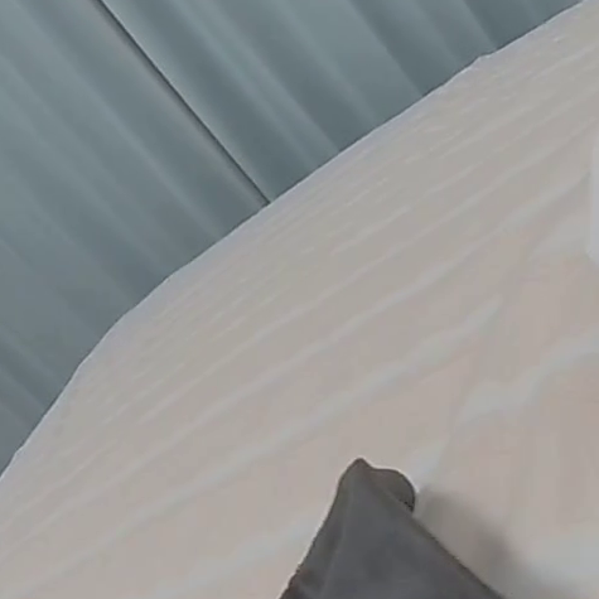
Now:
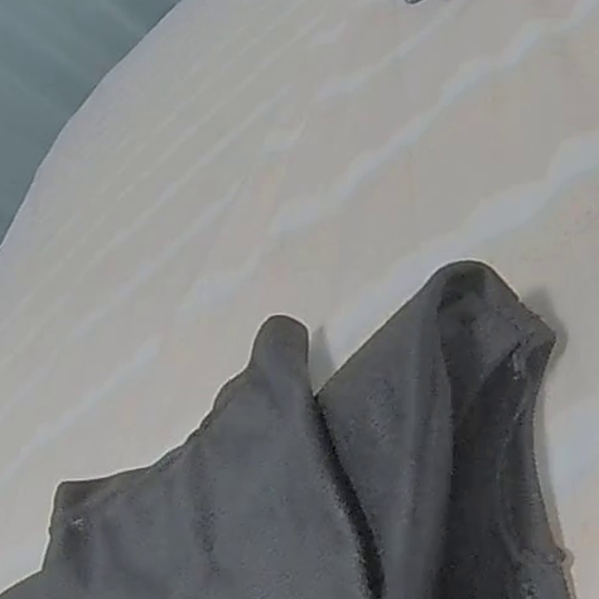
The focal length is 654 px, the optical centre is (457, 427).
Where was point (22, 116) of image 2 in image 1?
[79, 297]
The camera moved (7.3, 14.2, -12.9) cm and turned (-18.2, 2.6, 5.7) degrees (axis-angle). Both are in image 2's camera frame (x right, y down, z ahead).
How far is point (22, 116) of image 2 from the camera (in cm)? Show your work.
Match in image 1: (79, 297)
Lens distortion: too large to triangulate
Depth by eye ~ 145.4 cm
